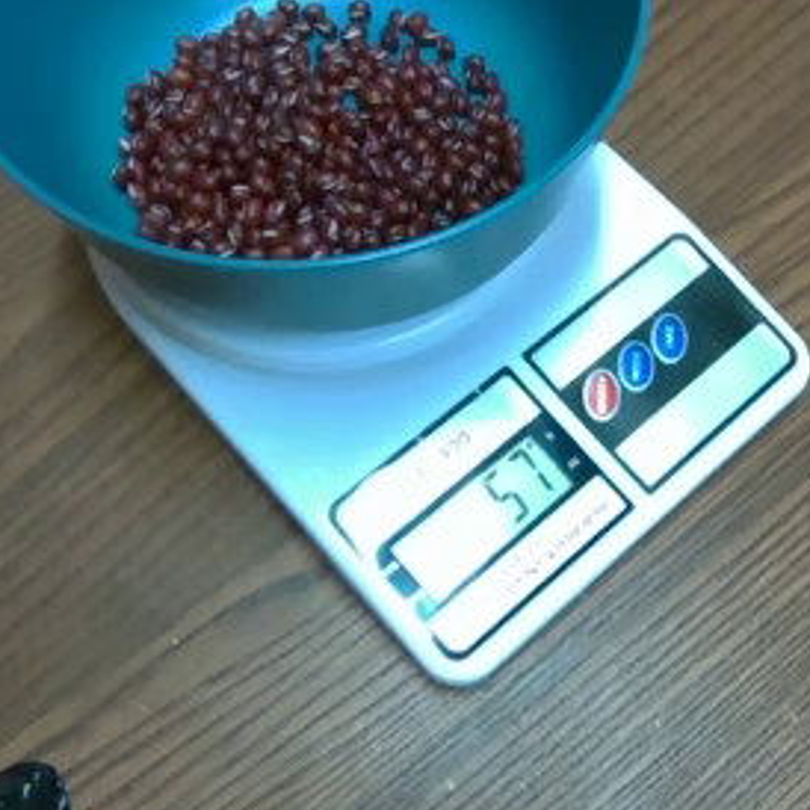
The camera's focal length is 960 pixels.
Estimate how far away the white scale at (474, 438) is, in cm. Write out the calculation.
Real size: about 15.0 cm
Edge pixels: (269, 484), (635, 171)
Size in pixels = sqrt((635 - 269)^2 + (484 - 171)^2) = 482 px
Distance from the camera = focal length * real size / size in pixels = 960 * 15.0 / 482 = 29.9 cm
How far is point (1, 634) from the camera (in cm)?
26.6
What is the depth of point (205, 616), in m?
0.272
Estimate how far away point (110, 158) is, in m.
0.268
